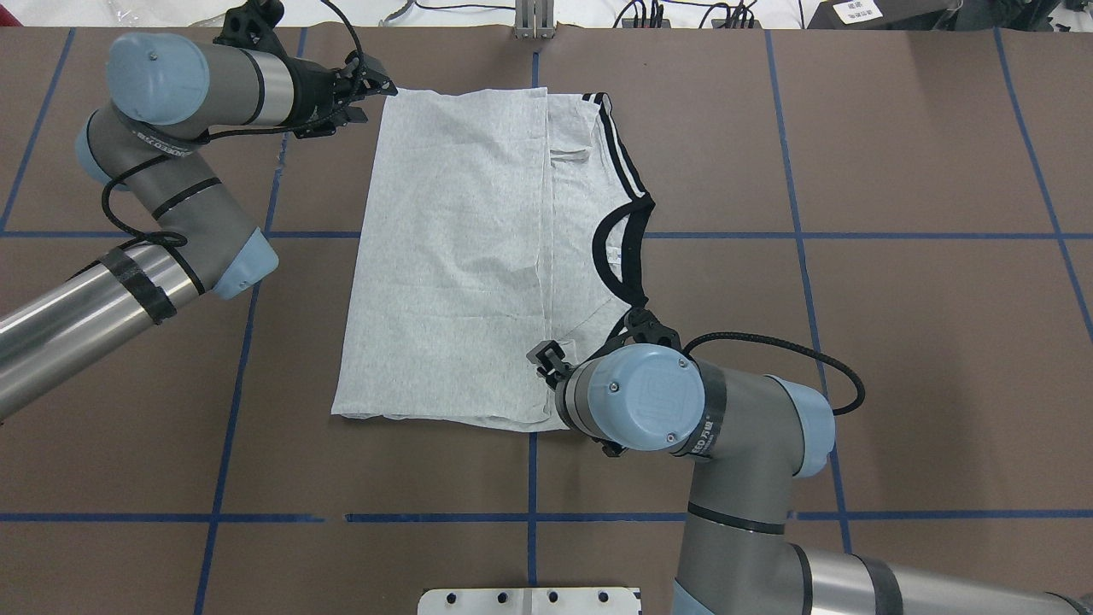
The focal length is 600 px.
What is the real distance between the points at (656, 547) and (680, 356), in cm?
41.6
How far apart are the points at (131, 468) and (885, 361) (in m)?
1.02
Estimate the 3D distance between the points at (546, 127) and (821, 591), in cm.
74.5
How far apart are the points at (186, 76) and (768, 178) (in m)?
0.78
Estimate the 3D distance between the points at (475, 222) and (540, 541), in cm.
45.8
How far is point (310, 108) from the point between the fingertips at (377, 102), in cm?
16.5
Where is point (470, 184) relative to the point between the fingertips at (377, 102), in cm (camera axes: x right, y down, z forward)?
10.9, 8.6, 11.9
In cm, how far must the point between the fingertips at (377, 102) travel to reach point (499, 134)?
20.4
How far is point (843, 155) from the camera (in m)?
0.95
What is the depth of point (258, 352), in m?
0.83
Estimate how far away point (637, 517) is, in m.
0.76
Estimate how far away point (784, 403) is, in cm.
45.9
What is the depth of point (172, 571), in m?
0.73
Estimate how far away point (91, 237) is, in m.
0.89
